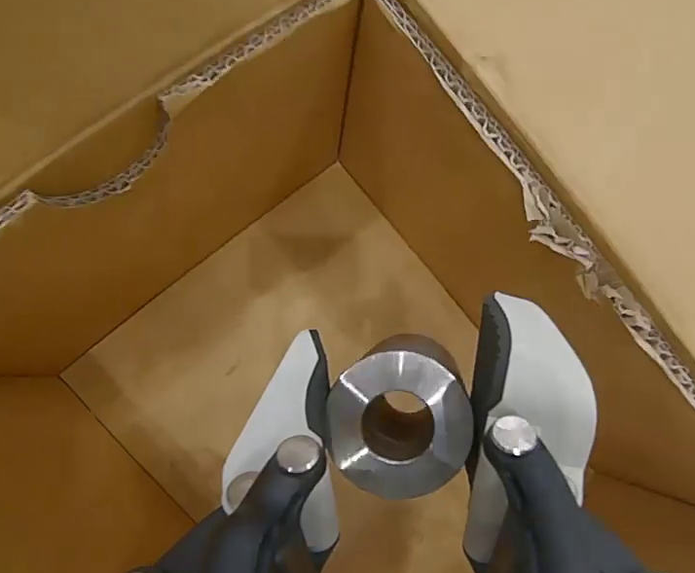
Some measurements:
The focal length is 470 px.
Question: Range to the box near (589, 90)? (Unit: mm)
Answer: 171 mm

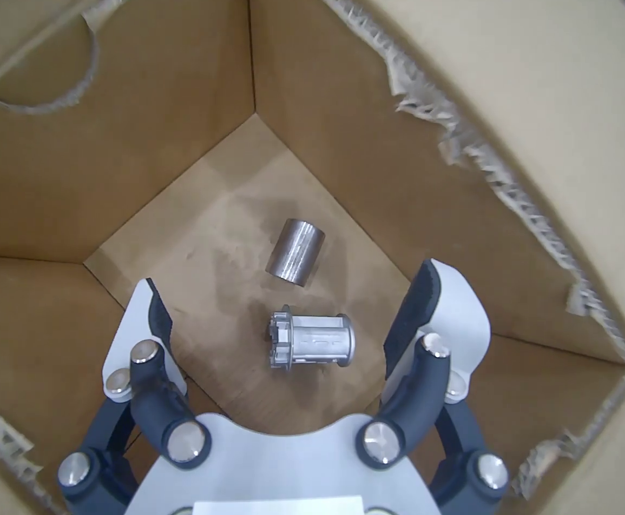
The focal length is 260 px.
Question: Range to the smooth steel sleeve near (296, 253)? (Unit: mm)
Answer: 219 mm

